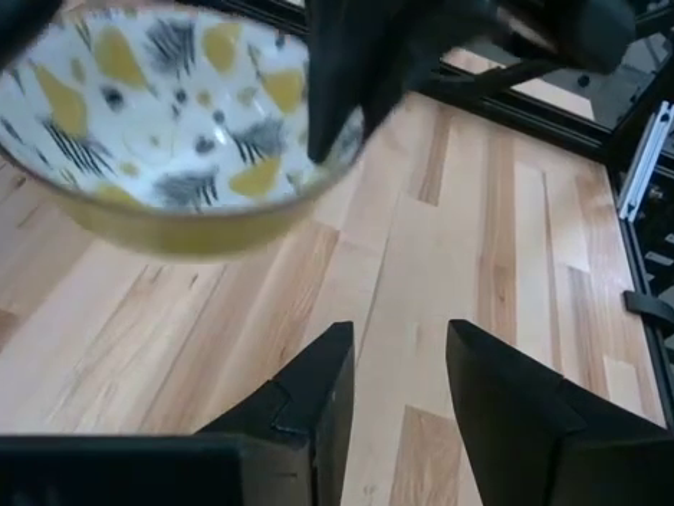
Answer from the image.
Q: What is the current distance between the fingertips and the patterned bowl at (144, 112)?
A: ~6.5 in.
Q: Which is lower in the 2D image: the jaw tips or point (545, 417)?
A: Point (545, 417).
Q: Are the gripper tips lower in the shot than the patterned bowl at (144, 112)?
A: Yes.
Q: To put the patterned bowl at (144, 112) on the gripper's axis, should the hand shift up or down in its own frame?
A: Up.
